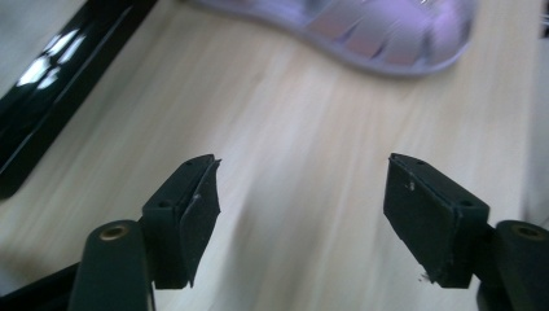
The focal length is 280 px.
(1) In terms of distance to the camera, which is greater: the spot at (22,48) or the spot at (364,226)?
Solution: the spot at (22,48)
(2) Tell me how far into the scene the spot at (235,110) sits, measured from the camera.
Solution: 6.3 inches
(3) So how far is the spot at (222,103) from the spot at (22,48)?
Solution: 5.1 inches
